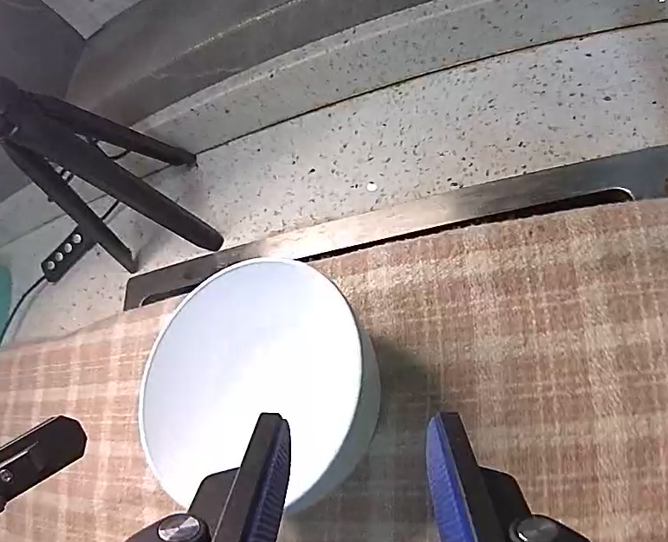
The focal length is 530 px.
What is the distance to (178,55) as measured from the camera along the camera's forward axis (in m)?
0.339

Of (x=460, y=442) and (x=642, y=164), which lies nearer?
(x=460, y=442)

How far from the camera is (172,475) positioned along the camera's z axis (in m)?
0.201

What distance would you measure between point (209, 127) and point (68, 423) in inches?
10.16

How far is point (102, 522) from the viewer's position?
0.949ft

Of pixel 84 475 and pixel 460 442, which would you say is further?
pixel 84 475

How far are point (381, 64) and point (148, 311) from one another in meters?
0.220

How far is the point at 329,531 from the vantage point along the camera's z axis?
0.224 metres

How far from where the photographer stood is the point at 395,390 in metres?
0.236

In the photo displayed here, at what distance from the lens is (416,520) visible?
0.207 metres

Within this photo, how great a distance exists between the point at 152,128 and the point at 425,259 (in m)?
0.250

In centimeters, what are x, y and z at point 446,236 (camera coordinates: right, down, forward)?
(5.3, -1.6, 24.8)

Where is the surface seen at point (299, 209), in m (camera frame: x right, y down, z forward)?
(-0.022, -0.039, 0.345)

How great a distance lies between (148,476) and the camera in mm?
284

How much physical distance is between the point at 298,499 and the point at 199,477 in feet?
0.150

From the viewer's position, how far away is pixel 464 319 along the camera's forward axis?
0.234 m

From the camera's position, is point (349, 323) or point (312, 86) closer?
point (349, 323)

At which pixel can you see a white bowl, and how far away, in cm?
(252,371), 20.9 cm
